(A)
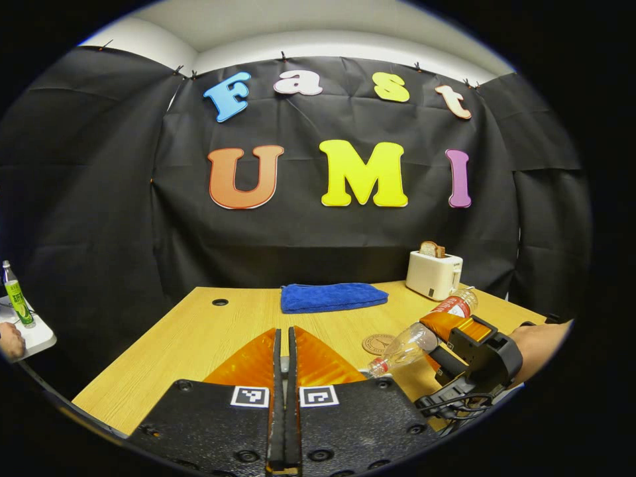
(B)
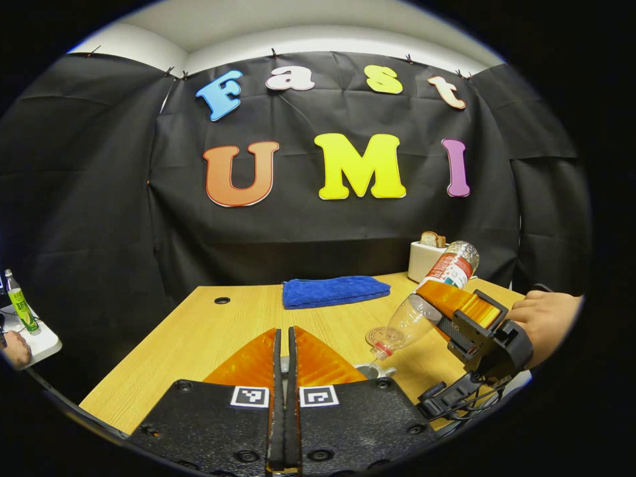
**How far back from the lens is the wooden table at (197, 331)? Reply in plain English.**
390 millimeters.

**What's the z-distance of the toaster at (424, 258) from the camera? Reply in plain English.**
It's 677 millimeters away.

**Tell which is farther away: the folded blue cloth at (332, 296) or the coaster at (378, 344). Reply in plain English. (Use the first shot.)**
The folded blue cloth is further away.

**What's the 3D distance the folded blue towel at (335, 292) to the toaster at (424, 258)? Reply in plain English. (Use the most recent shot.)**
Straight line: 345 millimeters.

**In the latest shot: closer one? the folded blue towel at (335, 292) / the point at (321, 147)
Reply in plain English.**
Going with the folded blue towel at (335, 292).

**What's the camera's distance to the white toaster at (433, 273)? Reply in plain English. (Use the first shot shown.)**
Depth: 622 millimeters.

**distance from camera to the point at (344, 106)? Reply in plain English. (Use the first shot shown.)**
Its depth is about 733 millimeters.

